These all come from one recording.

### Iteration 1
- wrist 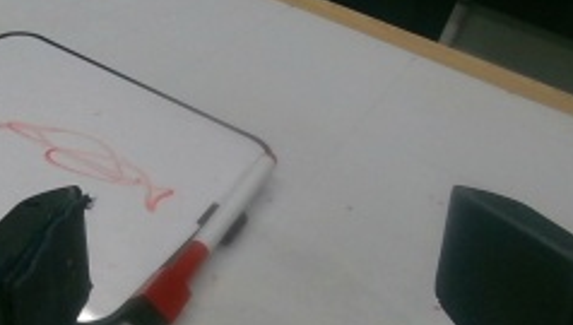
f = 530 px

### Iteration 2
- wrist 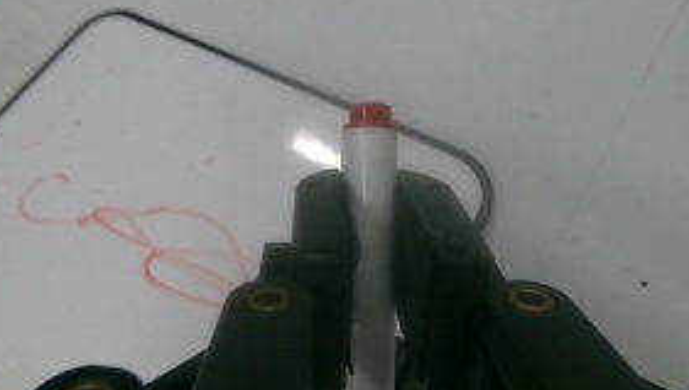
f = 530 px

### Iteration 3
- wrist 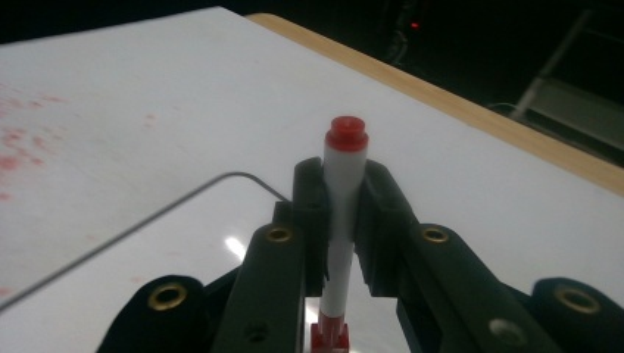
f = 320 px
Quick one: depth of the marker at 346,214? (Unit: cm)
9.2 centimetres.
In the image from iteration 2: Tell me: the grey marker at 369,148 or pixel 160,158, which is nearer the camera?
The grey marker at 369,148.
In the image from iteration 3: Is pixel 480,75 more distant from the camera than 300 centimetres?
No.
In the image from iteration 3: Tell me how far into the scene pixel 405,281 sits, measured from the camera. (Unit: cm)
7.5 centimetres.
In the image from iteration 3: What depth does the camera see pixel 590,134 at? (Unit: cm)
127.7 centimetres.
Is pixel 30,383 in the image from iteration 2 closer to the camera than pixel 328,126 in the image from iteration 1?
Yes.
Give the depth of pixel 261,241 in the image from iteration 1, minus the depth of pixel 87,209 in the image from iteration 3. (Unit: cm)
5.4 centimetres.
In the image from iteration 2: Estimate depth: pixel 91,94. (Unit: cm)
22.7 centimetres.
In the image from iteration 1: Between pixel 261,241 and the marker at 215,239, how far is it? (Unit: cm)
2.3 centimetres.
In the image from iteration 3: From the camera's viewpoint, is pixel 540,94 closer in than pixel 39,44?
No.
